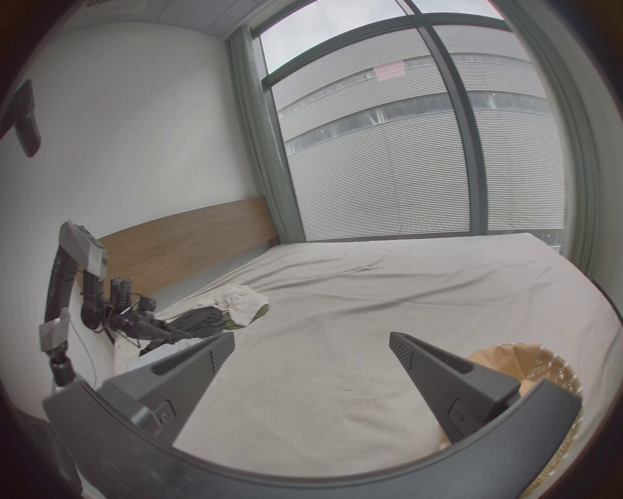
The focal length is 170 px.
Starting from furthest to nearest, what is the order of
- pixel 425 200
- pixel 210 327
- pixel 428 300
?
pixel 425 200 > pixel 210 327 > pixel 428 300

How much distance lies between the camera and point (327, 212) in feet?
4.54

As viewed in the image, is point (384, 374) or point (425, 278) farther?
point (425, 278)

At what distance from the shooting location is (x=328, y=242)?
1.45m

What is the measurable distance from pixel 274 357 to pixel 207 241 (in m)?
0.95

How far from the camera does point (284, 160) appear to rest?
1.36 meters

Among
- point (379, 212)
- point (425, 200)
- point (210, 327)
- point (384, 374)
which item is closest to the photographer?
point (384, 374)

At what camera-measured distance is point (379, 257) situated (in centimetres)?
83.2

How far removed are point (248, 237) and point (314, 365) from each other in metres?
1.16

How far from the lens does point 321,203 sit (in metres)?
1.38

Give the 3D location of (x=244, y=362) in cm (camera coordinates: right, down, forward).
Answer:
(-17.7, 29.9, 38.0)

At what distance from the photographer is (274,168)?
4.229ft

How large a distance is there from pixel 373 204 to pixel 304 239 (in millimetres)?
659

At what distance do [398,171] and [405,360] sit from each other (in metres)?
1.25

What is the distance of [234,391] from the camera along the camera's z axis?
11.66 inches

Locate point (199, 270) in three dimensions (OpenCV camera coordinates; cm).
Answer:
(-71.8, 12.6, 96.4)

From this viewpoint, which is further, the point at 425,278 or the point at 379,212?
the point at 379,212

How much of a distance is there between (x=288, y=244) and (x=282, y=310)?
38.63 inches

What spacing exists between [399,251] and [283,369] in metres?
0.78

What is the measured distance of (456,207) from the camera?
2.913 ft

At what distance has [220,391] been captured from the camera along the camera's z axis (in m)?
0.29

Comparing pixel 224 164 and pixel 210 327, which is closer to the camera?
pixel 210 327

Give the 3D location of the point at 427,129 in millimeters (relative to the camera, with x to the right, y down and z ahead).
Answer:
(765, -794, 812)
